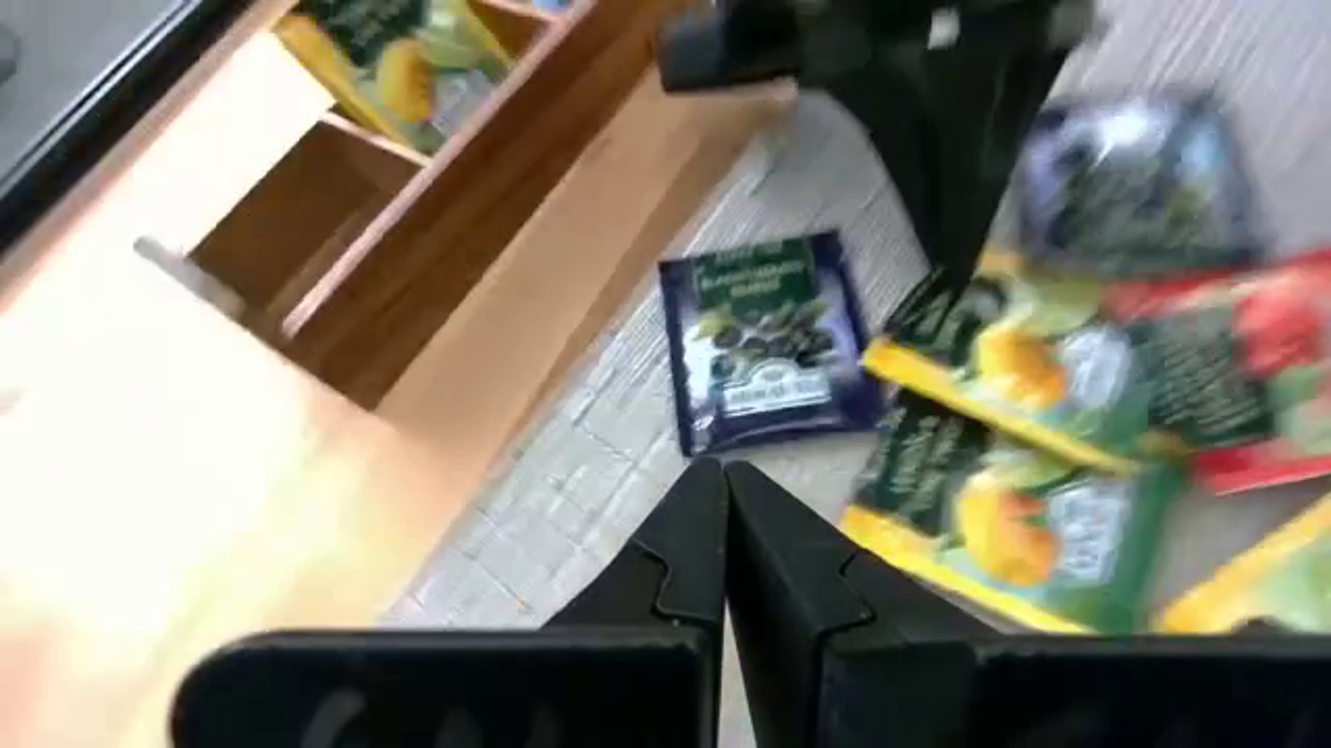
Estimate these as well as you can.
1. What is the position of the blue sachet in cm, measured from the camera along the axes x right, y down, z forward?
(3.1, -1.3, 23.4)
